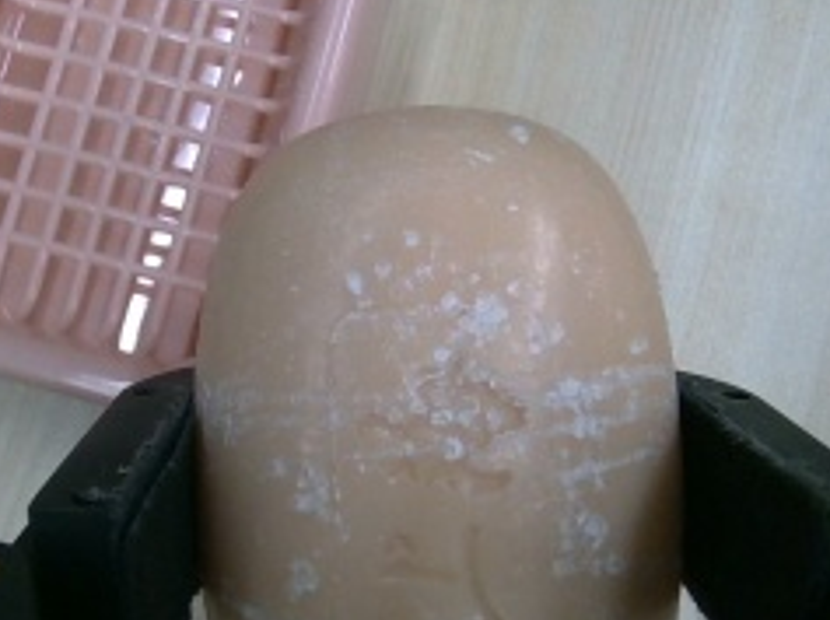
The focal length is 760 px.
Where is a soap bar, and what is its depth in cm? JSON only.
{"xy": [432, 369], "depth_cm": 7.2}
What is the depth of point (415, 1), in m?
0.173
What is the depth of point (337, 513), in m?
0.073
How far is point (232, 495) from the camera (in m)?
0.078
